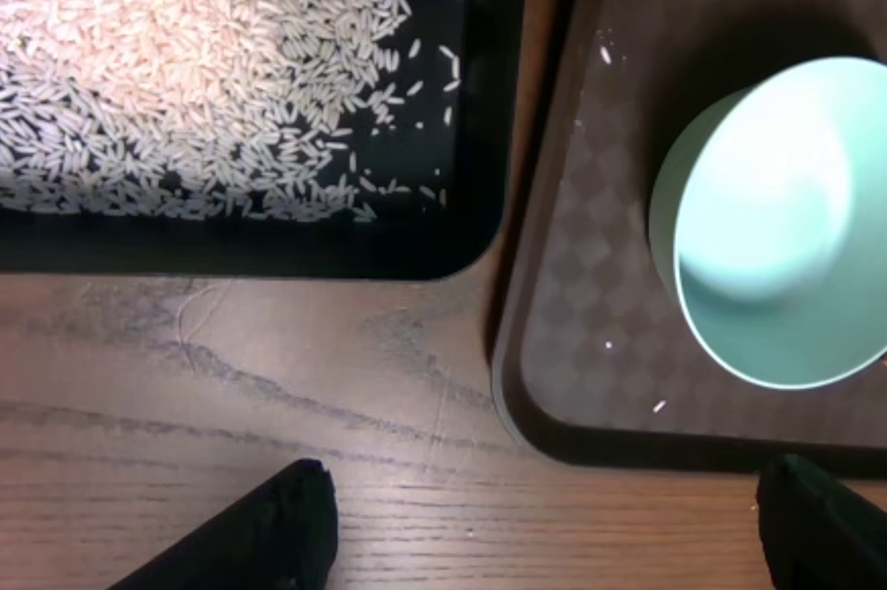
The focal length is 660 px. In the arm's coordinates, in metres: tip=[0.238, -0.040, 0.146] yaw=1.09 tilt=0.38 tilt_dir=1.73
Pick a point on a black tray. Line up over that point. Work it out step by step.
Black tray: at (411, 247)
Spot straight below the gripper: (425, 290)
Gap right in the picture ≈ 0.000 m
Gap up in the picture ≈ 0.008 m
Picture right, in the arm's axes = (cos(yaw), sin(yaw)) = (cos(1.09), sin(1.09)) = (0.462, 0.887)
Picture up, in the arm's axes = (-sin(yaw), cos(yaw)) = (-0.887, 0.462)
Move = gap right × picture right + gap up × picture up = 0.000 × (0.462, 0.887) + 0.008 × (-0.887, 0.462) = (-0.007, 0.004) m
New position = tip + move = (0.238, -0.040) + (-0.007, 0.004) = (0.231, -0.036) m
Length of the move = √((-0.007)² + 0.004²) = 0.008 m
Already lined up (within 0.02 m)? 0.008 < 0.02, so yes
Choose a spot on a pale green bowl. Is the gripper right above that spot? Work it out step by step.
Pale green bowl: at (806, 186)
Spot straight below the gripper: (425, 290)
Gap right in the picture ≈ 0.161 m
Gap up in the picture ≈ 0.024 m
Picture right, in the arm's axes = (cos(yaw), sin(yaw)) = (cos(1.09), sin(1.09)) = (0.462, 0.887)
Picture up, in the arm's axes = (-sin(yaw), cos(yaw)) = (-0.887, 0.462)
Move = gap right × picture right + gap up × picture up = 0.161 × (0.462, 0.887) + 0.024 × (-0.887, 0.462) = (0.053, 0.154) m
New position = tip + move = (0.238, -0.040) + (0.053, 0.154) = (0.291, 0.114) m
Length of the move = √(0.053² + 0.154²) = 0.163 m
Lined up (within 0.02 m)? 0.163 ≥ 0.02, so no
